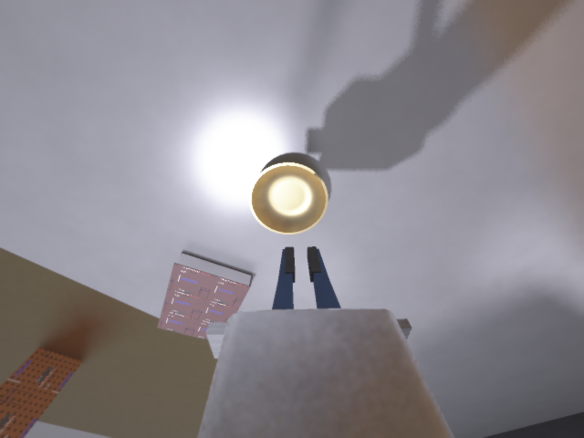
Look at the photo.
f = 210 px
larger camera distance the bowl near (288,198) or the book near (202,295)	the book
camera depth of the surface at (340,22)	199 mm
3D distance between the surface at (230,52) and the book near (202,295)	330 mm
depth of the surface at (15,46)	206 mm
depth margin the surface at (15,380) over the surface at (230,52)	1390 mm
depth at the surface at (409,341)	465 mm
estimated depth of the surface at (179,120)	240 mm
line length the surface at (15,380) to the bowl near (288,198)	2741 mm
